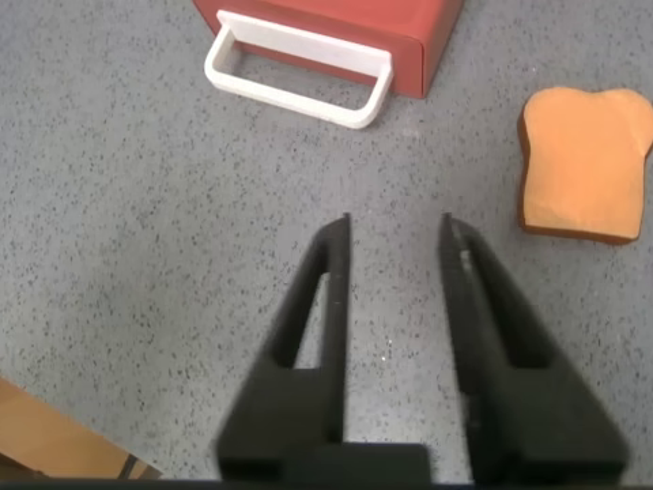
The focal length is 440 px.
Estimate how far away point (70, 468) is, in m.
1.08
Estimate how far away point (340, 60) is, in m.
0.35
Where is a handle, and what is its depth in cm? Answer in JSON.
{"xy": [297, 68], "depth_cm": 39.4}
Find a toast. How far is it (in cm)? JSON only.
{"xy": [587, 162], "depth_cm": 31.9}
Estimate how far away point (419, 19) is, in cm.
29.9
